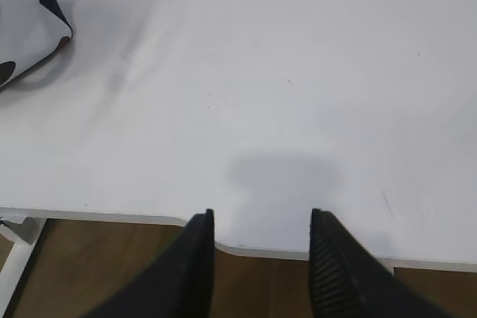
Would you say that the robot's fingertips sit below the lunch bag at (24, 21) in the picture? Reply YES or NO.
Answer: YES.
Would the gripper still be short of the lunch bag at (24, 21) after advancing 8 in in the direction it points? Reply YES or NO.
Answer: YES
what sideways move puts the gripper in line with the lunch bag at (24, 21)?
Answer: 25.1 cm to the left.
